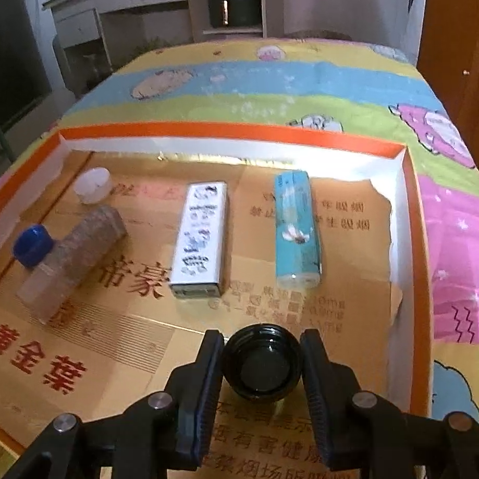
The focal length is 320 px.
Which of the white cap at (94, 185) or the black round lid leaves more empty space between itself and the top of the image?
The black round lid.
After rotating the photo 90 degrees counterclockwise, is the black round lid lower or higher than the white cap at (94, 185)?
Higher.
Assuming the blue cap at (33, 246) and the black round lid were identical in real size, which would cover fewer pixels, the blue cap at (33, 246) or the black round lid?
The blue cap.
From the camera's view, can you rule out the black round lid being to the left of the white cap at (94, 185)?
Yes.
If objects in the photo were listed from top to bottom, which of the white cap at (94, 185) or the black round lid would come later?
The black round lid.
